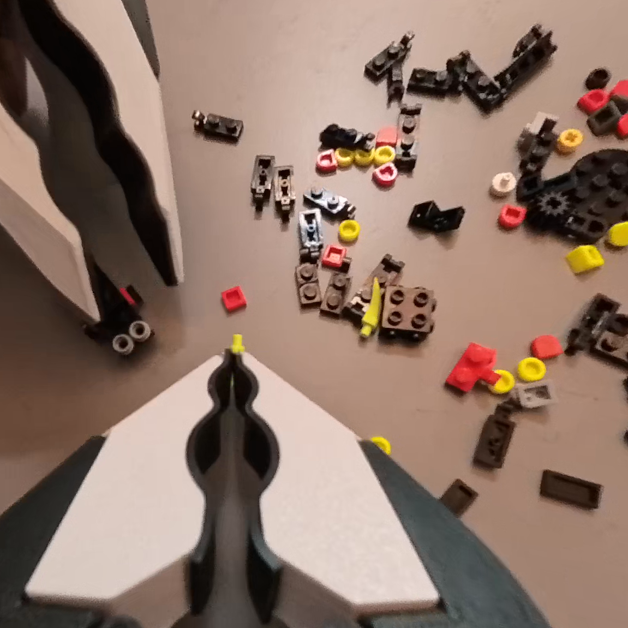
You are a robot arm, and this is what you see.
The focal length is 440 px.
(1) Is the point at [323, 201] further back in the scene than the point at [92, 289]?
Options: Yes | No
Solution: Yes
(2) camera to the point at [538, 66] distance pls
Options: 219 mm | 151 mm
Solution: 219 mm
(3) Compare the depth of the point at [609, 400] and the point at [88, 275]; which is closer to the camera?
Options: the point at [609, 400] | the point at [88, 275]
Solution: the point at [88, 275]
(4) What's the depth of the point at [573, 605] in this frame?
Options: 96 mm | 192 mm | 271 mm | 136 mm
Solution: 136 mm
(5) Between the point at [609, 400] and the point at [92, 289], what's the distance?
Options: 258 mm | 172 mm | 387 mm
Solution: 172 mm
(6) How far off is the point at [81, 485] from the point at [323, 201]?
Options: 147 mm | 260 mm
Solution: 147 mm
(7) For this image, determine the depth of the point at [81, 485].
Options: 71 mm | 34 mm
Solution: 71 mm
